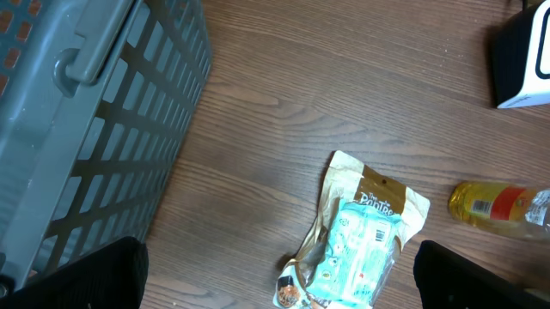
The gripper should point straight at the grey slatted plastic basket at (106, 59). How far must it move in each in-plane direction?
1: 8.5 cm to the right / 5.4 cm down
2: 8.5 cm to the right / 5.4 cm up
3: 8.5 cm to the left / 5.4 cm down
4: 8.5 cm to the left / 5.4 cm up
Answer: 4
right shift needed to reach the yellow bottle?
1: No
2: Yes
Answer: 2
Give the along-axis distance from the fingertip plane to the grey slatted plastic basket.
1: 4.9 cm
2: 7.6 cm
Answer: 2
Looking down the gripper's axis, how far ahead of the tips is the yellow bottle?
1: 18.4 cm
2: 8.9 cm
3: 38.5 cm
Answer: 1
